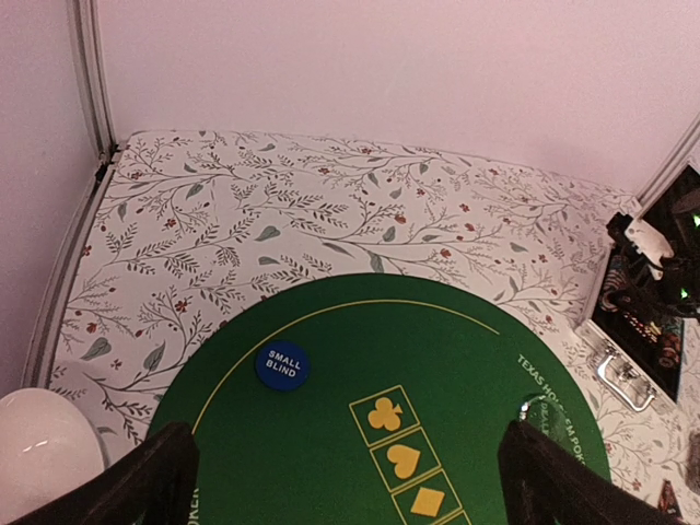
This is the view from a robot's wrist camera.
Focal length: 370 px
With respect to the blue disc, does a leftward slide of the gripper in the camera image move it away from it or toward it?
toward it

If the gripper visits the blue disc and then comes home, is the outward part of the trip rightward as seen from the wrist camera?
no

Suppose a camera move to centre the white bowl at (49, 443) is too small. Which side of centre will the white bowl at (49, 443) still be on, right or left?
left

